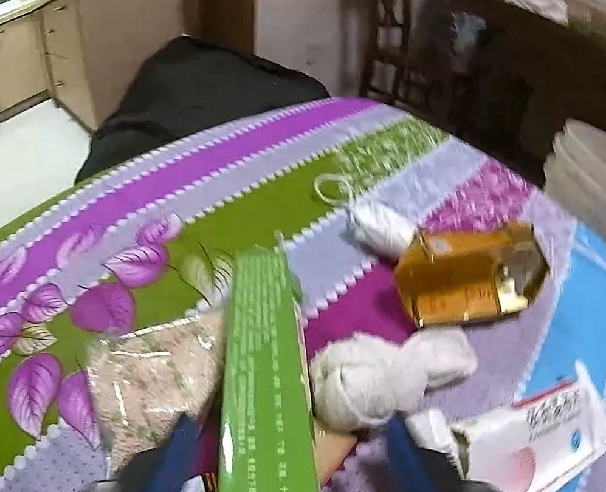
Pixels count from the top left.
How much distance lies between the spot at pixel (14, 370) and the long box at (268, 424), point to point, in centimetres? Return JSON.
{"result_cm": 17.7}

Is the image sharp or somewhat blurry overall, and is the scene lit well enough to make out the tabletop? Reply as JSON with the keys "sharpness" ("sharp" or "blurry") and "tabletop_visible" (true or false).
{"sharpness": "blurry", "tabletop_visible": true}

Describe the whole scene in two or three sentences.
A table with a colourful striped, leaf-patterned cover holds a cluster of small items, including a tall green box, an open orange-brown box, a clear packet, a white tube and soft white bundles. Dark blurry gripper tips show at the bottom edge. Behind the table are a dark draped shape, a wooden chair and light-coloured cabinets.

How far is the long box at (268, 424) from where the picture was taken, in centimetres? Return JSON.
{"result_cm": 10.0}

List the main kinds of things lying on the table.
Boxes, a clear packet, a tube, white fabric bundles

